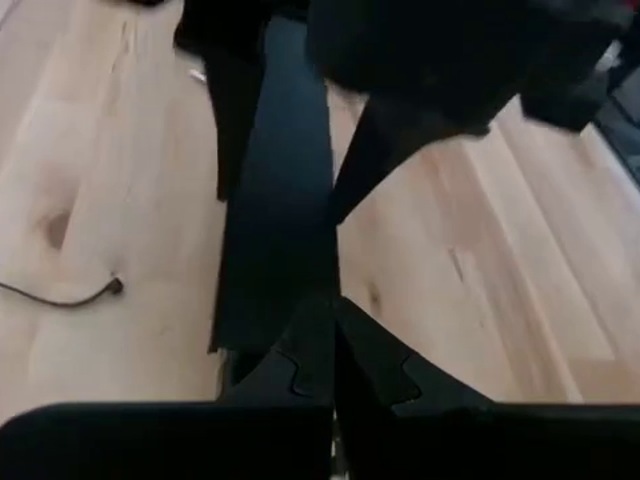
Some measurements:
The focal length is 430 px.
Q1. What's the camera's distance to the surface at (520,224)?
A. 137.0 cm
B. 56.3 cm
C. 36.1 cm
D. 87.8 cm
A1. C

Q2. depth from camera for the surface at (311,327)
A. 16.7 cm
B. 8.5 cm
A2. B

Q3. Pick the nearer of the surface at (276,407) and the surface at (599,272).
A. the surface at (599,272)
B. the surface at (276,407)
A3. B

